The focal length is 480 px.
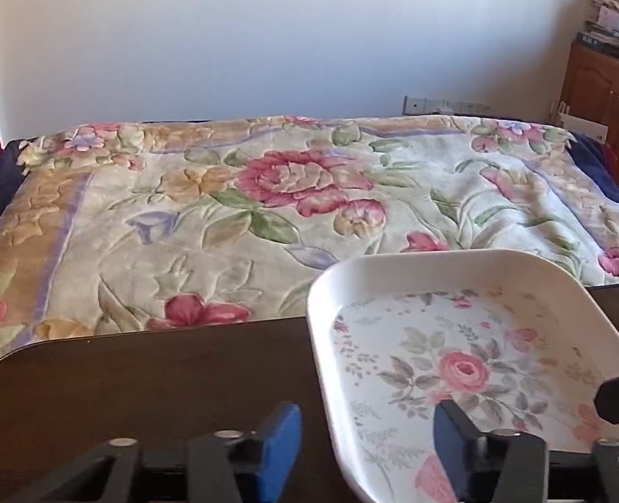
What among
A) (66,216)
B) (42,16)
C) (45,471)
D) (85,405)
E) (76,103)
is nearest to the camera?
(45,471)

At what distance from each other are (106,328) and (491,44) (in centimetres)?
185.7

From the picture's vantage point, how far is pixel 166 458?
8.7 cm

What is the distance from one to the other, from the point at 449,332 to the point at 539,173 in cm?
96.3

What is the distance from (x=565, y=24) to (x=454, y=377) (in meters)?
2.150

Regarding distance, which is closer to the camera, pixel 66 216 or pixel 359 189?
pixel 66 216

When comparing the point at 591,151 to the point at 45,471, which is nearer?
the point at 45,471

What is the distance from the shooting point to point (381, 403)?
183mm

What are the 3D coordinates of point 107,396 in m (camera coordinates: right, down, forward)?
(-0.091, 0.061, 0.194)

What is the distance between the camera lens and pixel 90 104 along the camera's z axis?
174.3cm

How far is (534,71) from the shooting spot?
1.870 m

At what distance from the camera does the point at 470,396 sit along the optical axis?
0.184 meters

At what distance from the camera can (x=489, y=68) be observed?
1.859 meters

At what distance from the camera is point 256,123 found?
116.8 centimetres

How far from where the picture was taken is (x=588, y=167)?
1077mm

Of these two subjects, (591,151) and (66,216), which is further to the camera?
(591,151)

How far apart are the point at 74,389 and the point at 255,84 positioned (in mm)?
1773

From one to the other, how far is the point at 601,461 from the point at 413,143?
3.606 feet

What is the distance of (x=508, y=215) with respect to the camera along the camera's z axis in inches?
34.12

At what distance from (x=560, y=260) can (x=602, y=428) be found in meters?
0.660

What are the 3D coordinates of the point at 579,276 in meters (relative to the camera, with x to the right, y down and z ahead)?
(0.450, 0.035, 0.716)

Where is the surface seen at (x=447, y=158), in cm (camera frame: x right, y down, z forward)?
(31.0, -21.8, 106.3)

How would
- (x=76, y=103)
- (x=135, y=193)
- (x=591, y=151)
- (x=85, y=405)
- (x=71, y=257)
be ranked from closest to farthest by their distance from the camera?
(x=85, y=405), (x=71, y=257), (x=135, y=193), (x=591, y=151), (x=76, y=103)
